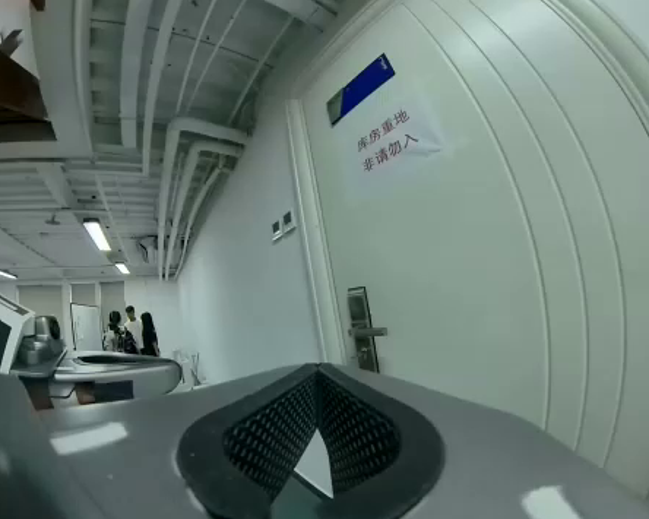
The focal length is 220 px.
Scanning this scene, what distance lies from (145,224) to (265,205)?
2.780 meters

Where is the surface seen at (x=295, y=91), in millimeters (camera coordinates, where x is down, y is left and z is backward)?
(-777, 130, -877)

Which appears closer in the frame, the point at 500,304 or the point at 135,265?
the point at 500,304

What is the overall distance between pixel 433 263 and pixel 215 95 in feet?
5.500

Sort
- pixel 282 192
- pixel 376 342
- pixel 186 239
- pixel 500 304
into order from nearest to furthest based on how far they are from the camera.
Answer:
pixel 500 304 → pixel 376 342 → pixel 282 192 → pixel 186 239

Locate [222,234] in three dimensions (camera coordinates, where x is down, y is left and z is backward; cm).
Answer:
(-21.1, 84.9, -174.6)

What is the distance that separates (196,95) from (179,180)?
0.777 metres

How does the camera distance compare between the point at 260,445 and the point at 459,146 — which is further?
the point at 459,146

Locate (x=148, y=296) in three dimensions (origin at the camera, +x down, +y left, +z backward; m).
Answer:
(0.745, 3.663, -3.837)

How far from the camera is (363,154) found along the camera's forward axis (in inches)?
24.60

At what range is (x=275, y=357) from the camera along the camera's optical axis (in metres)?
1.075

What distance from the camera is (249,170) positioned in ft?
4.321

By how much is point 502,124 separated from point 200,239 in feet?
9.591

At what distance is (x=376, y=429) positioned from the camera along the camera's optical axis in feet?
0.209

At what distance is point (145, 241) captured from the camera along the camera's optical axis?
306.4cm

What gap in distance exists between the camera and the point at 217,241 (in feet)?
6.218

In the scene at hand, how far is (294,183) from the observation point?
2.960ft

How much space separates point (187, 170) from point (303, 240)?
1.305 m

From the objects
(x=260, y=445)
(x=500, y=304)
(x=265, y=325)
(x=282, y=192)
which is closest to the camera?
(x=260, y=445)

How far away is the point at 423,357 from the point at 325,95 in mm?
945

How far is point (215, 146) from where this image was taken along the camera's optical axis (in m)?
1.331

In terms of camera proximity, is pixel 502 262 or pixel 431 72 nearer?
pixel 502 262

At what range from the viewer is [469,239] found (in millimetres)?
413
